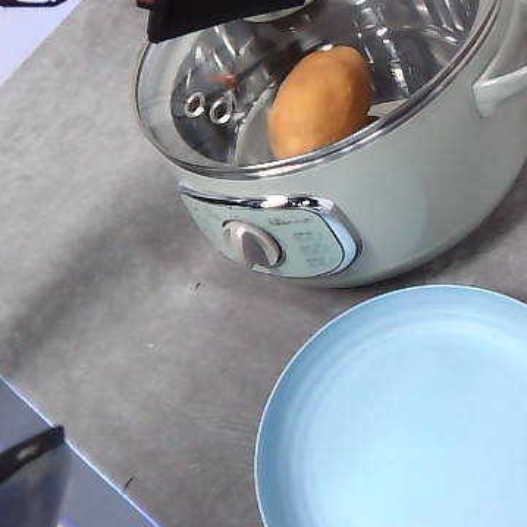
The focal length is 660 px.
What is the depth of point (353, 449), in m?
0.401
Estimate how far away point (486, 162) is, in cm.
39.0
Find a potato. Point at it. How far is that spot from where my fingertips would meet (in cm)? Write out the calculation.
Where the fingertips would meet: pixel (303, 444), depth ≈ 13.4 cm
Potato: pixel (320, 102), depth ≈ 42.5 cm
Ahead = object depth - fingertip depth = 42.5 - 13.4 = 29.1 cm
Right of the fingertips ≈ 1.1 cm
Down from the fingertips ≈ -16.4 cm
Straight-line distance = √(ahead² + right² + down²) = √(29.1² + 1.1² + (-16.4)²) = 33.4 cm
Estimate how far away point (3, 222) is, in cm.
67.8
